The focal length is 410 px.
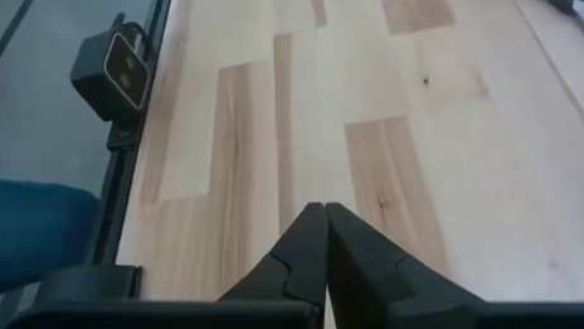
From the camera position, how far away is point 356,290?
0.074 m

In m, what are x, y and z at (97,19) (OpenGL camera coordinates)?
(-1.013, 0.754, -2.064)

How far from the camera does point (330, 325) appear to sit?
194mm

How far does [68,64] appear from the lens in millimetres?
1889

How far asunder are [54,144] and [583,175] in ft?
5.803

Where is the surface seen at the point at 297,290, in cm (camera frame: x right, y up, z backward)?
(0.1, -1.9, -6.2)

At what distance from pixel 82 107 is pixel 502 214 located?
1793mm

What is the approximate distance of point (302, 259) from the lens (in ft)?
0.239

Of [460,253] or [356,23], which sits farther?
[356,23]

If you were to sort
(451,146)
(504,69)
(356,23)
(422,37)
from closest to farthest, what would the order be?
1. (451,146)
2. (504,69)
3. (422,37)
4. (356,23)

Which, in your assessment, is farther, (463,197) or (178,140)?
(178,140)

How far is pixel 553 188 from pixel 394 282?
0.185m

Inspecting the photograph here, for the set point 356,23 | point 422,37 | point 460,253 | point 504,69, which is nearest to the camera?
point 460,253

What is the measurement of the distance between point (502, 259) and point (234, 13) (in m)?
0.277

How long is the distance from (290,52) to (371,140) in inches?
4.08

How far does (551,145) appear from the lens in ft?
0.726

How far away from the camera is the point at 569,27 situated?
26.4 centimetres

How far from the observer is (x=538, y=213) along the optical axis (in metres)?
0.203

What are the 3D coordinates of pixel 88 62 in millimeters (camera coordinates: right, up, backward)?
(-132, 66, -259)

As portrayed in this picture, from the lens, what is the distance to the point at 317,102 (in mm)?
272

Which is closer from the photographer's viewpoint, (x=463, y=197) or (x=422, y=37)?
(x=463, y=197)

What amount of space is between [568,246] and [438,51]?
0.145 meters

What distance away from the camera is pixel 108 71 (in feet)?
0.844
